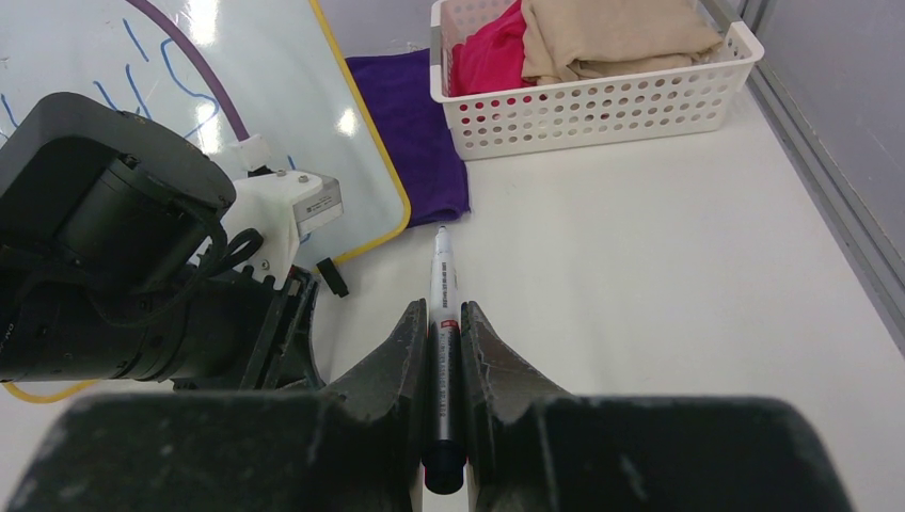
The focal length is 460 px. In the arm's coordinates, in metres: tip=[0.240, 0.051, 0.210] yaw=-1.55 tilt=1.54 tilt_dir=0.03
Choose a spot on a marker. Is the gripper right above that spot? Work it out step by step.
Marker: at (443, 277)
Where the gripper would land: (445, 309)
Offset right in the image ≈ -0.002 m
Offset up in the image ≈ 0.018 m
Image right, in the arm's axes = (cos(yaw), sin(yaw)) = (cos(-1.55), sin(-1.55)) = (0.021, -1.000)
Image up, in the arm's axes = (-sin(yaw), cos(yaw)) = (1.000, 0.021)
Move = offset right * image right + offset up * image up = -0.002 * (0.021, -1.000) + 0.018 * (1.000, 0.021) = (0.018, 0.002) m
New position = tip + move = (0.240, 0.051) + (0.018, 0.002) = (0.258, 0.053) m
Distance to move = sqrt(0.018^2 + 0.002^2) = 0.018 m
Lined up (within 0.02 m)? 0.018 < 0.02, so yes
